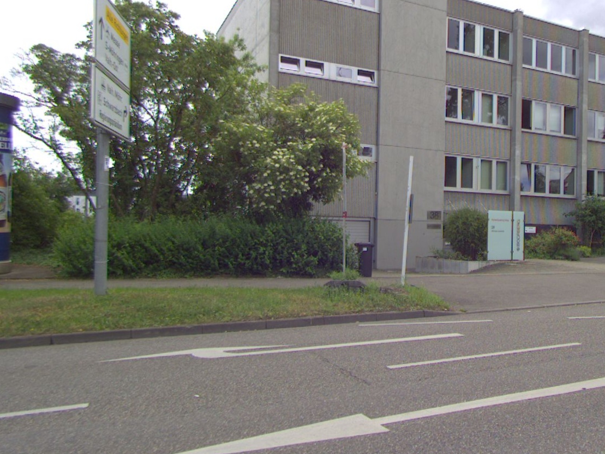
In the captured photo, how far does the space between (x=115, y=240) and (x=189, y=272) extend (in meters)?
2.15

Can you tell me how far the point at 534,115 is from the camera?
27.7 metres

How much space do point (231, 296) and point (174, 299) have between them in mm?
938

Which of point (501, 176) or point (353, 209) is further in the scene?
point (501, 176)

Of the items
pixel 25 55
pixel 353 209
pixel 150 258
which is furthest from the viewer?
pixel 353 209

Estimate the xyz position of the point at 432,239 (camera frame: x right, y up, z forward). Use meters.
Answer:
(6.14, -0.58, 24.72)

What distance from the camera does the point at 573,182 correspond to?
28262mm

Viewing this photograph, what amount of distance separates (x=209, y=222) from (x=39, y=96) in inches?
228

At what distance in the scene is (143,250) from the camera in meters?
13.9

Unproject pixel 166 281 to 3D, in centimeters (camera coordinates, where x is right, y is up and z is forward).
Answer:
(-255, -100, 1071)

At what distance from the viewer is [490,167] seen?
86.0 ft

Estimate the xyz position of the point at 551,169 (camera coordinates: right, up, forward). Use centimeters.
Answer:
(1468, 324, 3001)

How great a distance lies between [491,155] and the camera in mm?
26182

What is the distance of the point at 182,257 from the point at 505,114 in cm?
1947

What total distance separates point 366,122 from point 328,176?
31.4 ft

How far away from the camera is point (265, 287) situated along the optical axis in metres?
10.5

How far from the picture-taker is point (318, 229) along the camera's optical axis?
14279 mm

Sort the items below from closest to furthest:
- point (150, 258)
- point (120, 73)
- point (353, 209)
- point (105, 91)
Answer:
point (105, 91) → point (120, 73) → point (150, 258) → point (353, 209)

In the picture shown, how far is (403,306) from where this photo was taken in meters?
9.83

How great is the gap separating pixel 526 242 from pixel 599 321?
1524 centimetres

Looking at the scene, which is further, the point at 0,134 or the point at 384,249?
the point at 384,249

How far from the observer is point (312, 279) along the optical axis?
1152 centimetres

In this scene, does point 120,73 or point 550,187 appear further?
point 550,187
